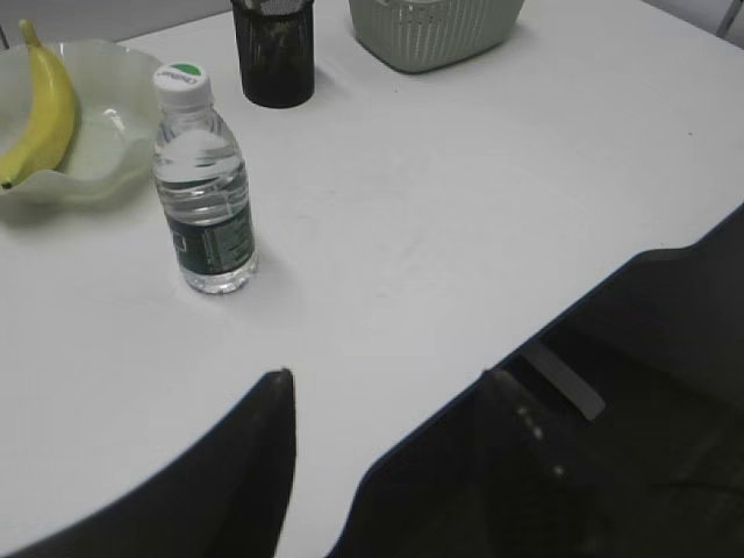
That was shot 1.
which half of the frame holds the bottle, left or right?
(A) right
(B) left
(B)
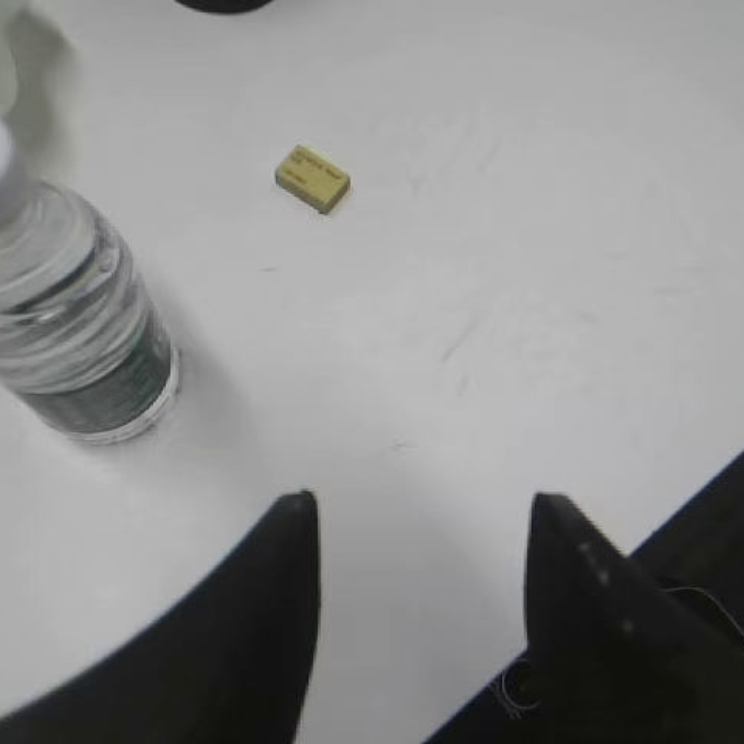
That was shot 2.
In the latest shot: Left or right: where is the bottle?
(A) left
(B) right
(A)
